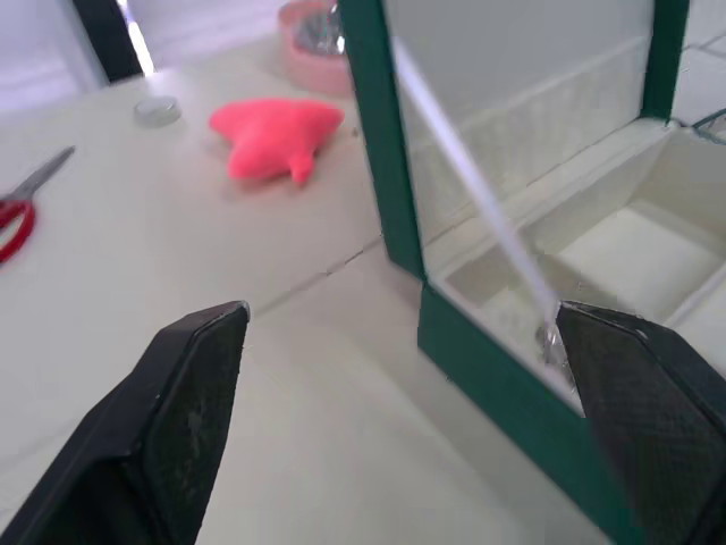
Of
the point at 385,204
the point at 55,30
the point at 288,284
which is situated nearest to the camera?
the point at 385,204

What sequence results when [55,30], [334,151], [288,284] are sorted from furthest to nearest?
[55,30] > [334,151] > [288,284]

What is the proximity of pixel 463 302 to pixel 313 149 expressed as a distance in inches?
9.16

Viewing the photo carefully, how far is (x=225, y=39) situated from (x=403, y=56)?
67.9cm

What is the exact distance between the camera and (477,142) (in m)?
0.229

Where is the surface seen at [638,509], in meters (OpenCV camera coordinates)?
(0.045, 0.039, 0.072)

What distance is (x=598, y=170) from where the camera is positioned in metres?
0.278

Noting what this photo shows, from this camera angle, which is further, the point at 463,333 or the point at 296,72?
the point at 296,72

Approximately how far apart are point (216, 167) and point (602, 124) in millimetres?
311

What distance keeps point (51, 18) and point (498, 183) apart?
2.067 ft

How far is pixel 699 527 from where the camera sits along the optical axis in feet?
0.200

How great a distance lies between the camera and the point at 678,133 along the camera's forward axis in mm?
295

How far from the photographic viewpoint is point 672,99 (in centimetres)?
29.2

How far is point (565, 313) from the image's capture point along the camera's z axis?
3.81 inches

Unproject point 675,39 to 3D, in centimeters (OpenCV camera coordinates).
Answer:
(19.5, -14.4, 27.6)

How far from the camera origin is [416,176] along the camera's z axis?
212 millimetres

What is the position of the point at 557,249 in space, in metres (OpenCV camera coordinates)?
(0.126, -0.014, 0.288)

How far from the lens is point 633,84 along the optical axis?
0.961 feet

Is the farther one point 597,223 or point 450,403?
point 597,223

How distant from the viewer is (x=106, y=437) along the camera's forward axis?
0.057 metres

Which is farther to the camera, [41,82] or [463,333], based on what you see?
[41,82]

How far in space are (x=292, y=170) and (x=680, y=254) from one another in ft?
0.945

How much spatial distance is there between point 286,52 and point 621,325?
1.632 feet
